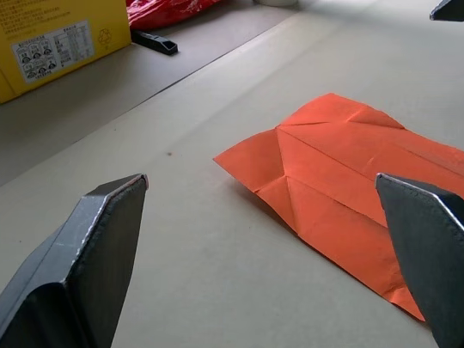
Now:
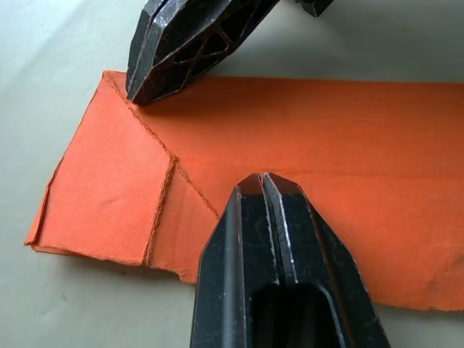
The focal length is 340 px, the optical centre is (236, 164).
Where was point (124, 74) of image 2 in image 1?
[261, 139]
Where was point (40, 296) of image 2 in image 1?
[208, 225]
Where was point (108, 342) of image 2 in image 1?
[240, 252]
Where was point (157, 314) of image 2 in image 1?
[266, 246]
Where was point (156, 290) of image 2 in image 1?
[266, 237]
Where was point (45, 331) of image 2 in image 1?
[210, 239]
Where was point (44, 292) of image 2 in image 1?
[210, 224]
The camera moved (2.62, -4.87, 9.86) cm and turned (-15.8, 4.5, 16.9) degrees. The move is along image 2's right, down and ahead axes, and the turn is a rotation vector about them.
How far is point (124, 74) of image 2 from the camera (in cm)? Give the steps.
Same point in image 1: (261, 139)
Lens distortion: small
With the camera's turn undone = (261, 139) rotated by (15.8, -4.5, -16.9) degrees = (212, 39)
Parallax in x = 212 − 124 = 88 px
Pixels from centre = 212 − 236 = -24 px
Depth = (focal length × move right − pixels from centre × move ahead) / parallax = (340 × 2.62 − (-24) × 9.86) / 88 = (890.8 − (-236.64)) / 88 = 1127.44 / 88 = 12.8 cm
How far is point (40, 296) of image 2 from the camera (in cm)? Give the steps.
Same point in image 1: (208, 225)
Lens distortion: small
With the camera's turn undone = (208, 225) rotated by (15.8, -4.5, -16.9) degrees = (187, 141)
Parallax in y = 141 − 296 = -155 px
Pixels from centre = 141 − 164 = -23 px
Depth = (focal length × move down − pixels from centre × move ahead) / parallax = (340 × (-4.87) − (-23) × 9.86) / (-155) = (-1655.8 − (-226.78)) / (-155) = -1429.02 / (-155) = 9.2 cm
